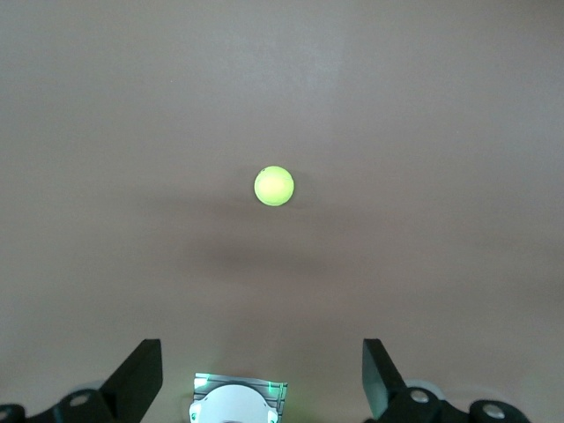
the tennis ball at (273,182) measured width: 6.3 cm
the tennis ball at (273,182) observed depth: 55.0 cm
